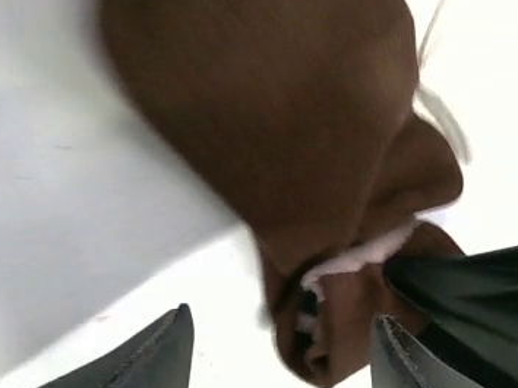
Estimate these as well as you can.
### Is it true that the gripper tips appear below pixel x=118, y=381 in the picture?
no

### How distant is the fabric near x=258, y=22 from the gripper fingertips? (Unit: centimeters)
7.7

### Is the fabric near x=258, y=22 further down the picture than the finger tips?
no

